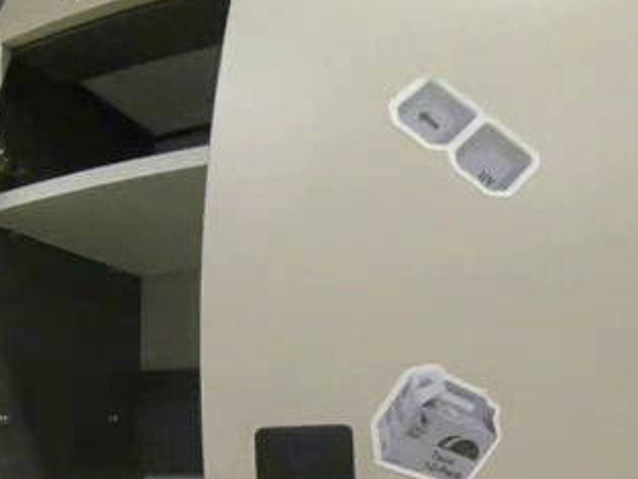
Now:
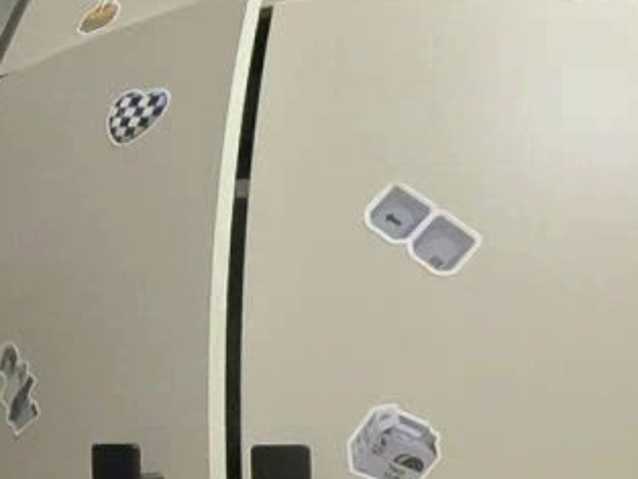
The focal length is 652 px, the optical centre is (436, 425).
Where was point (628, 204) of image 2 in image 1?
out of view
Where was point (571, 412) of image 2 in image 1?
[627, 379]
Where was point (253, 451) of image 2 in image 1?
[273, 429]
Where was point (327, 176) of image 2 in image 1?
[347, 128]
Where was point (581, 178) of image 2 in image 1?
[625, 128]
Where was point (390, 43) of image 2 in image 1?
out of view
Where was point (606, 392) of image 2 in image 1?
out of view
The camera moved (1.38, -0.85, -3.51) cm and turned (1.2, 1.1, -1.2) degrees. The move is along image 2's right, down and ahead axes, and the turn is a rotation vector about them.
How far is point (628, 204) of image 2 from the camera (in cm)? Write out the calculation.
Match in image 1: out of view, so can't triangulate
Depth by eye ≈ 33.2 cm
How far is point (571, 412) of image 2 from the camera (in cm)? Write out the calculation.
Match in image 1: (627, 379)
Lens distortion: too large to triangulate
Depth by eye ≈ 32.9 cm
